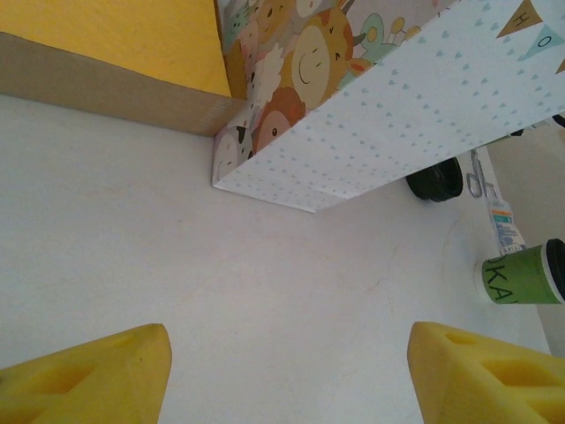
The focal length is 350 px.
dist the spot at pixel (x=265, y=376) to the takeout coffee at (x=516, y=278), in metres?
approx. 0.388 m
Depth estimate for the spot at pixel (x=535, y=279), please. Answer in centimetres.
approx. 44.4 cm
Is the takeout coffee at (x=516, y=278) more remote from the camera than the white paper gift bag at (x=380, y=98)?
yep
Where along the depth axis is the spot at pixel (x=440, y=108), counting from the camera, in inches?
approx. 7.6 in
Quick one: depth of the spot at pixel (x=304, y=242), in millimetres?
approx. 329 mm
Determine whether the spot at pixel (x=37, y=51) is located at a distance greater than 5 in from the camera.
yep
